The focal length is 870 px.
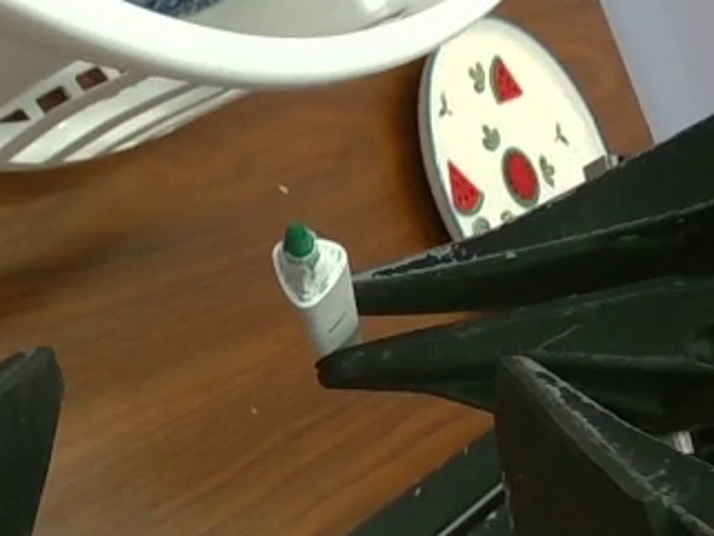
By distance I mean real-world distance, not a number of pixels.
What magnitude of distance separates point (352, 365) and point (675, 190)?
0.075m

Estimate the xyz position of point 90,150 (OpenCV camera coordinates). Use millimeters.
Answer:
(-98, -43, 314)

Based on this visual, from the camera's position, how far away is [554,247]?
18.4 cm

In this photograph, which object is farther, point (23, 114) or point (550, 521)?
point (23, 114)

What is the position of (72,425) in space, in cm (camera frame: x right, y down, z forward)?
(-10.7, 5.9, 32.3)

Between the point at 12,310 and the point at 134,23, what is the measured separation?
17.0cm

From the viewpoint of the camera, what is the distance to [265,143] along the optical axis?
0.427m

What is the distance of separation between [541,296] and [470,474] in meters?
0.295

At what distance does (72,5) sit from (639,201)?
0.123m

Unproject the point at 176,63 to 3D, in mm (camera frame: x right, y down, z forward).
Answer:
(-40, -46, 192)

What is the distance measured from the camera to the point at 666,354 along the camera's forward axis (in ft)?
0.555

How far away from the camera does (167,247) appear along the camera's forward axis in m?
0.372

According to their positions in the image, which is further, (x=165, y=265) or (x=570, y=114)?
(x=570, y=114)

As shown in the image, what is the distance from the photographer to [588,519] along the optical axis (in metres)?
0.101

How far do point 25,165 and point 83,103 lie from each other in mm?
70

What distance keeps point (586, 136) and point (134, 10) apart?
1.651 feet

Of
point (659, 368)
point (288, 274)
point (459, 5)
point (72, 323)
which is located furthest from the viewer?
point (72, 323)

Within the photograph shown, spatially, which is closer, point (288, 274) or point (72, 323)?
point (288, 274)

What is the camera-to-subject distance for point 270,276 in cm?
40.8

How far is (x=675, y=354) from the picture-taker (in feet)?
0.553

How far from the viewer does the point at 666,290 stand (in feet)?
0.565

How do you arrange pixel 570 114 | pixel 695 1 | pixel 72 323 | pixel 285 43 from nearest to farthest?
pixel 285 43
pixel 72 323
pixel 570 114
pixel 695 1

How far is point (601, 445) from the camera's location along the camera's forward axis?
0.104m
